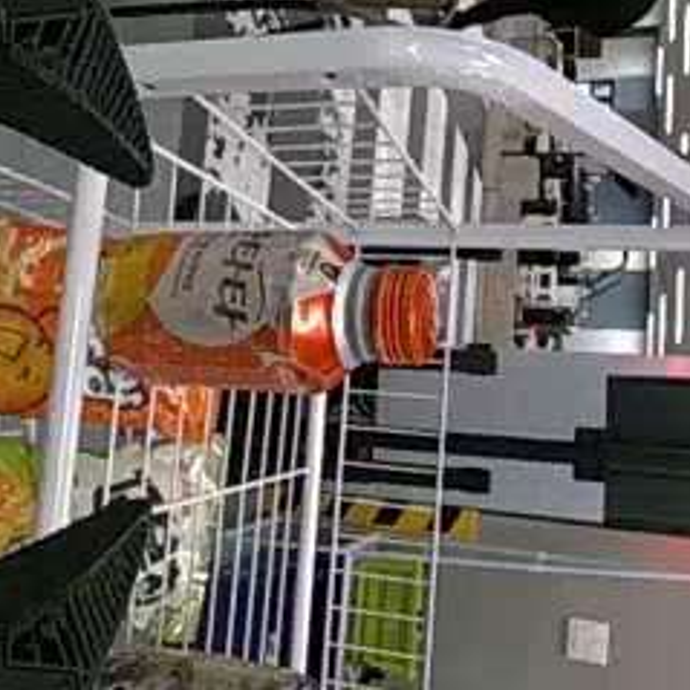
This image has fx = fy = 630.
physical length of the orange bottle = 5.3 in
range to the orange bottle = 8.9 in
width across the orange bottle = 2.3 in
